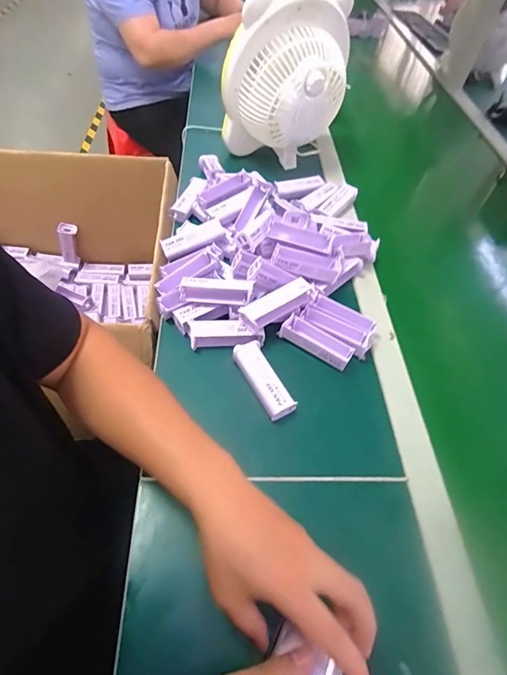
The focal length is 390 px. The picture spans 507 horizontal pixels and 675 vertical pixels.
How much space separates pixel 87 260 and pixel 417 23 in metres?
1.57

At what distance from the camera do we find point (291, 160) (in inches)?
31.26

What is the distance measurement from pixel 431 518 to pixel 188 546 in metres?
0.27

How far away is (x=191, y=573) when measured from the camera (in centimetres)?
40.2

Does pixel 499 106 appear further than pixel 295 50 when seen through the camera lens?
Yes

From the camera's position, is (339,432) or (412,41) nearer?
(339,432)

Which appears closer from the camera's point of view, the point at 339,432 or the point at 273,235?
the point at 339,432

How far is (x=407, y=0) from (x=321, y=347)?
2.03 meters

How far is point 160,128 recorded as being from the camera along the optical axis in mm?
1315

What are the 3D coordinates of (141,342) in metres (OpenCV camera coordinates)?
(-0.151, 0.006, 0.512)

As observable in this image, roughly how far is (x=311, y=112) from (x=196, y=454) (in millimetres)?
652

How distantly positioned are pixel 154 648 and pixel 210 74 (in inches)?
52.09

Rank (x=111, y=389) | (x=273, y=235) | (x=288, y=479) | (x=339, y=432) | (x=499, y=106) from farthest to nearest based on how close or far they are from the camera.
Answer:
1. (x=499, y=106)
2. (x=273, y=235)
3. (x=339, y=432)
4. (x=288, y=479)
5. (x=111, y=389)

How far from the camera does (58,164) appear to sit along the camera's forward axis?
0.77 meters

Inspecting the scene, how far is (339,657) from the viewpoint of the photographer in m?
0.28

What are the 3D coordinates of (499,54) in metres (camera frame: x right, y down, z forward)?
(0.739, -0.850, 1.154)

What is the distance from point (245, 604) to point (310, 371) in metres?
0.29

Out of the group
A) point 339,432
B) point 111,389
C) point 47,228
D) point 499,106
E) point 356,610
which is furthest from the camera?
point 499,106

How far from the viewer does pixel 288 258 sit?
553 mm

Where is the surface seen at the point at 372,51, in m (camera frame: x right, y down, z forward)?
(0.435, -1.051, 1.386)

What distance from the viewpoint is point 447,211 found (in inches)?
60.96

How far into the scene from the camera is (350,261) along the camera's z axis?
618 mm

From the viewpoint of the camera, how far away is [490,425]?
117.5 cm
